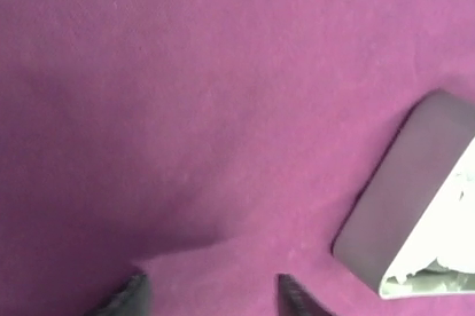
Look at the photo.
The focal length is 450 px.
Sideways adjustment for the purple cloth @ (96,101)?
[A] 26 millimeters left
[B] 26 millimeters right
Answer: [A]
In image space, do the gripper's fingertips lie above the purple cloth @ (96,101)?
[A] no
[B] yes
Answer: [A]
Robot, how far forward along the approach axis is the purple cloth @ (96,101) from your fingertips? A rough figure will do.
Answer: 9 millimeters
